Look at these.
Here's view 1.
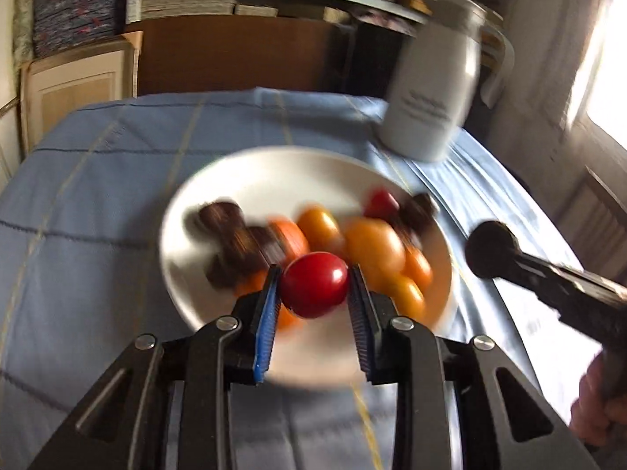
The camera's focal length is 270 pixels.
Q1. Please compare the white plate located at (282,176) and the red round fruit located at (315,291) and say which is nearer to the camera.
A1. the red round fruit

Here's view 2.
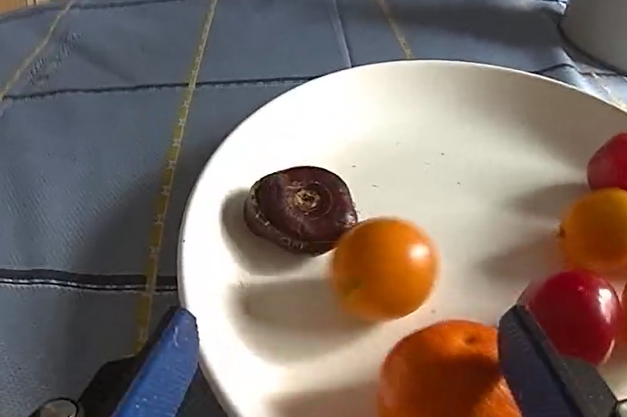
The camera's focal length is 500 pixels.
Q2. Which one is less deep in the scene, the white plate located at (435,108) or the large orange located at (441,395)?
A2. the large orange

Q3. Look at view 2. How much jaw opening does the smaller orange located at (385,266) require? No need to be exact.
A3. 36 mm

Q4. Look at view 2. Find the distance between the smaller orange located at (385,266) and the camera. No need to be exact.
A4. 155 mm

